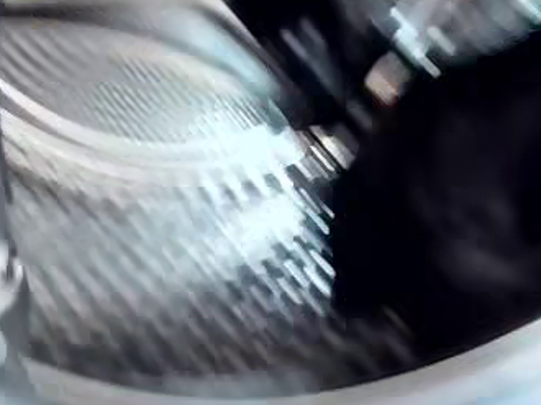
Prompt: distance camera pixel (531, 294)
In millimetres, please. Reply in plain English.
Response: From the viewpoint of this photo, pixel (531, 294) is 121 millimetres away.

Prompt: Depth-wise, which is further back, pixel (104, 210) or pixel (266, 391)? Reply in plain English.
Response: Comparing pixel (266, 391) and pixel (104, 210), the more distant object is pixel (104, 210).

Prompt: Which would the camera see as farther away: pixel (87, 10) or pixel (7, 366)? Reply in plain English.
Response: Of pixel (87, 10) and pixel (7, 366), the more remote from the camera is pixel (87, 10).

Prompt: How far is pixel (361, 102) from me, looking through this camera (millimetres)? Reply in plain English.
Response: In this image, the depth of pixel (361, 102) is roughly 139 millimetres.

Prompt: Please tell me the depth of pixel (182, 20) as seen from the camera. In millimetres, please. Reply in plain English.
Response: In this image, the depth of pixel (182, 20) is roughly 150 millimetres.

Prompt: What is the Euclidean distance between pixel (531, 294) and pixel (7, 366) (millimetres)? Reply in plain English.
Response: A straight line from pixel (531, 294) to pixel (7, 366) would be 111 millimetres long.

Prompt: How long would a straight line from pixel (266, 391) to pixel (104, 210) be (millimetres)? Reply in plain English.
Response: In the real scene, pixel (266, 391) and pixel (104, 210) are separated by 61 millimetres, point to point.

Prompt: Can you measure pixel (87, 10) to pixel (361, 102) (millimetres)? Reply in plain English.
Response: The real-world distance between pixel (87, 10) and pixel (361, 102) is approximately 77 millimetres.

